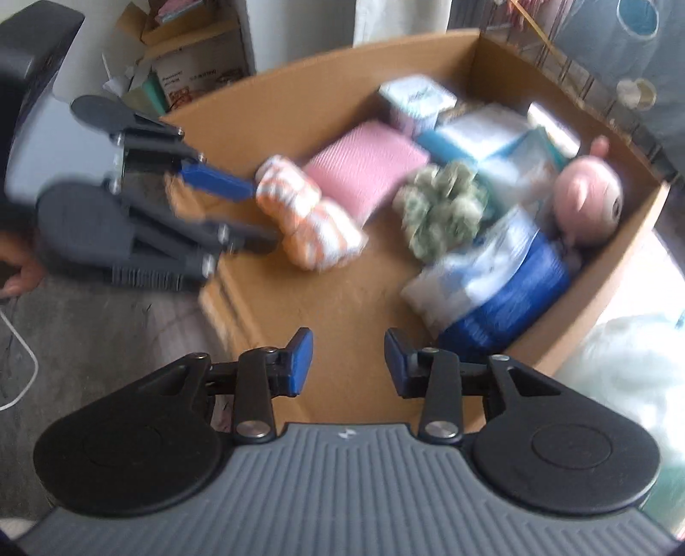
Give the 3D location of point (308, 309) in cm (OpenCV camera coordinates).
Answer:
(-3.7, 4.0, 27.5)

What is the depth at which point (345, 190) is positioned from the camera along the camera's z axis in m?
0.292

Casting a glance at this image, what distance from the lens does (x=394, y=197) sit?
0.959 feet

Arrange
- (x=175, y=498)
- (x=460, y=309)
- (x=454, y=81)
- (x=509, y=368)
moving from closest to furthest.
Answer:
1. (x=175, y=498)
2. (x=509, y=368)
3. (x=460, y=309)
4. (x=454, y=81)

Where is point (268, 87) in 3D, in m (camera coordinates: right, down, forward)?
(-0.070, -0.150, 0.235)

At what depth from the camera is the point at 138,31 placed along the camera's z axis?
1.952 feet

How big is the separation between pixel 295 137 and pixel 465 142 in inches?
6.89

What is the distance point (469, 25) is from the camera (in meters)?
0.813

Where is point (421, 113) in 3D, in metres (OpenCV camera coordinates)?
(0.074, -0.158, 0.302)

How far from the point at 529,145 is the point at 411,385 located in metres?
0.309

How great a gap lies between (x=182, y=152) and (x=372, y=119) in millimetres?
221

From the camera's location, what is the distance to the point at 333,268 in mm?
289

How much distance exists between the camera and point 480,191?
27.1 centimetres

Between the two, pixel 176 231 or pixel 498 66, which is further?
pixel 498 66

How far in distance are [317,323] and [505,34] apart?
1.736 m

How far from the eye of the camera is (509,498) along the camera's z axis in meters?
0.038

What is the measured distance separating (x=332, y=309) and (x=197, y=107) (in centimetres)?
20.6

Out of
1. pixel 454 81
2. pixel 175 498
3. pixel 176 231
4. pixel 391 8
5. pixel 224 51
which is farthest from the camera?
pixel 224 51

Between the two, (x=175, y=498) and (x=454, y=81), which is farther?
(x=454, y=81)

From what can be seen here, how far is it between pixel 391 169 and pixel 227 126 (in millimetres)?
160

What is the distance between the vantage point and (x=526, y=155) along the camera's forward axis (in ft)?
0.928

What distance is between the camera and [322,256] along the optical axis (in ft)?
0.876

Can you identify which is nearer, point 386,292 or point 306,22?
point 386,292
